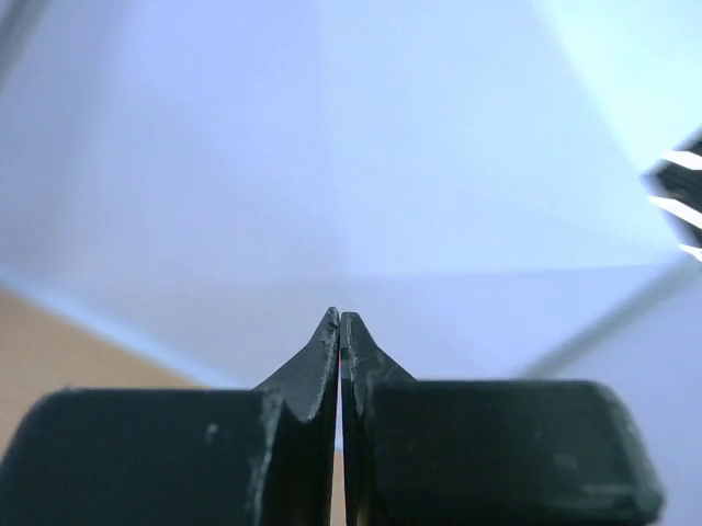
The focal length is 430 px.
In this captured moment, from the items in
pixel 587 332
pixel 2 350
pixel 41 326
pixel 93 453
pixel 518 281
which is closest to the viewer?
pixel 93 453

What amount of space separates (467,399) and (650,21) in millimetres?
790

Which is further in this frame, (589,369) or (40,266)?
(589,369)

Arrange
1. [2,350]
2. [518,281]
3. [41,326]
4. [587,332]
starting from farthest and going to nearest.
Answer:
[587,332]
[518,281]
[41,326]
[2,350]

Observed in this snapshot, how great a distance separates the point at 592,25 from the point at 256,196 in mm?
565

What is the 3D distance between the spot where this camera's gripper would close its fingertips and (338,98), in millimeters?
569

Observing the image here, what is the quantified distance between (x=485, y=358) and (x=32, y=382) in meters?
0.876

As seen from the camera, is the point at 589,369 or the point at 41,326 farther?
the point at 589,369

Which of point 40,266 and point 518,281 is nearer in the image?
point 40,266

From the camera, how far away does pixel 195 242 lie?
76.4cm

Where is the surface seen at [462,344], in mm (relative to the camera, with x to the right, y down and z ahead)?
(249, 179, 974)

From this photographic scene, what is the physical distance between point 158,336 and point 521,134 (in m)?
0.775

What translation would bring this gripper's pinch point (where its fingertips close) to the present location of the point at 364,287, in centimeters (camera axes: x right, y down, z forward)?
(2.8, 2.6, 70.7)

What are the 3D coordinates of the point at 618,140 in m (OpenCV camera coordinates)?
(0.440, -0.206, 0.705)

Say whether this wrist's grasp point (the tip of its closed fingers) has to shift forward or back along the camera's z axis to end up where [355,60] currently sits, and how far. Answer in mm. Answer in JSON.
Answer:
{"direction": "forward", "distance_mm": 471}

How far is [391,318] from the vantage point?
0.908 meters

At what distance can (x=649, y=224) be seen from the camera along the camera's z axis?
2.641 feet

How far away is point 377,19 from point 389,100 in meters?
0.112

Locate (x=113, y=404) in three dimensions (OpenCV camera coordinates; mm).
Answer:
(-19, 11, 33)

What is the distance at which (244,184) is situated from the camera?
71.5cm

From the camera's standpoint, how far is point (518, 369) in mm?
1033

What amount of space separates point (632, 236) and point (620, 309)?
170mm

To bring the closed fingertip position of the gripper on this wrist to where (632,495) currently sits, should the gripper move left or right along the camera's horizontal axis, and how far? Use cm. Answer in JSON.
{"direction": "right", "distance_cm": 2.2}

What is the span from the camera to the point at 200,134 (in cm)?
66.4

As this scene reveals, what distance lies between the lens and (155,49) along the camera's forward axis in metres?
0.594

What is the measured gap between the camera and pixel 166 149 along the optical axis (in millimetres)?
671

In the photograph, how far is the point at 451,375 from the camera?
103.0 centimetres
